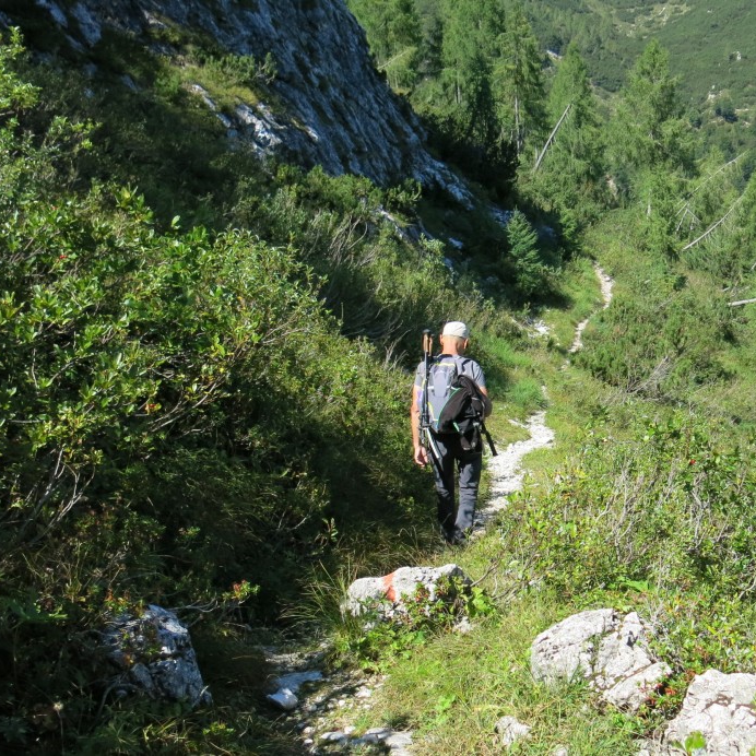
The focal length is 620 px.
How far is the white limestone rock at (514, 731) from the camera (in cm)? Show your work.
Endpoints: (500, 742), (530, 727)
Physical span ≈ 14.8 cm
Span in the image = √((530 − 500)² + (742 − 727)²) = 34 px
Distance = focal length × physical span / span in the image = 620 × 14.8 / 34 = 269.9 cm
